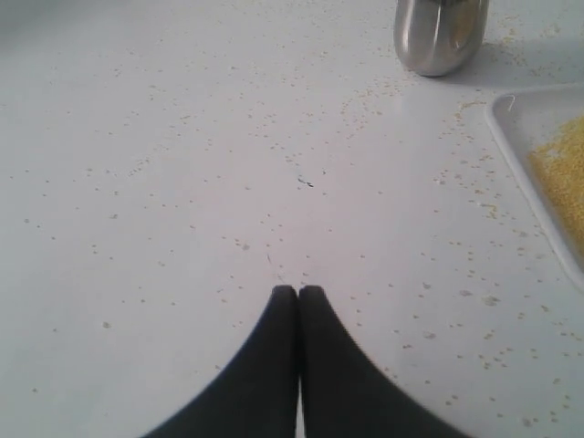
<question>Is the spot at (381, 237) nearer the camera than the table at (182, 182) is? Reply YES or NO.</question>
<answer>YES</answer>
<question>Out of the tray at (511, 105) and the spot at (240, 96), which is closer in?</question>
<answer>the tray at (511, 105)</answer>
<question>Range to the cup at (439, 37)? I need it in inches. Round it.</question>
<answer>~15 inches</answer>
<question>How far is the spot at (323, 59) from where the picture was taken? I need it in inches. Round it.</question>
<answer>~17 inches</answer>
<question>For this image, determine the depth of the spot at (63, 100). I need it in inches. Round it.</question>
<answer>~17 inches</answer>
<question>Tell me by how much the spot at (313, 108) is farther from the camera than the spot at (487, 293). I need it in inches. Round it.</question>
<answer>~5 inches</answer>
